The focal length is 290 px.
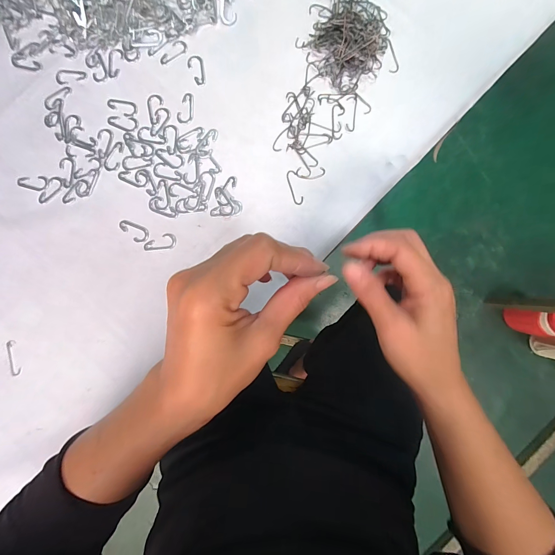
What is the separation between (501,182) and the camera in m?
1.137

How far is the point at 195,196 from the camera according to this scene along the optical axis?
0.338 meters

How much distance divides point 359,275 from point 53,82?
42.5 centimetres

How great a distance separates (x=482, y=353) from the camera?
3.535ft

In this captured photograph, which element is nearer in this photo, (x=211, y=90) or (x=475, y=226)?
(x=211, y=90)

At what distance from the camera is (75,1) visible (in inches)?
13.15

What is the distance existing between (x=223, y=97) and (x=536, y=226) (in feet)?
4.623

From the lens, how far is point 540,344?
40.15 inches

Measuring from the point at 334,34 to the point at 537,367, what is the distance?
1333 millimetres

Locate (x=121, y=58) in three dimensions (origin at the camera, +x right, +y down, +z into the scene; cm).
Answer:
(-18.7, -26.2, 34.7)

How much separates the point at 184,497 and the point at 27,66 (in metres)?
0.534

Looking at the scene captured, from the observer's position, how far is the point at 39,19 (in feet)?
1.141

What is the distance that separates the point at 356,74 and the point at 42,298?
17.72 inches

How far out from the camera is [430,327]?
193 mm

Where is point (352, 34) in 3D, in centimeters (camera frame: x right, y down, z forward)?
(8.3, -26.8, 32.0)

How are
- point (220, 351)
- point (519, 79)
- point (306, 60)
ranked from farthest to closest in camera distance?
point (519, 79)
point (306, 60)
point (220, 351)

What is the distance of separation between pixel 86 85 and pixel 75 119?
44 millimetres

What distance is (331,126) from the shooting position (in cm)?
33.5

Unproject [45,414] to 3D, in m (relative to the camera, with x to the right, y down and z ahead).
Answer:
(-0.269, 0.159, 0.336)

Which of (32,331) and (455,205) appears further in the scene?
(455,205)

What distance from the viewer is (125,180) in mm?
339

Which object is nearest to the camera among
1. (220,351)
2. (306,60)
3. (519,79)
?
(220,351)

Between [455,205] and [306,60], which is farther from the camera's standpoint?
[455,205]
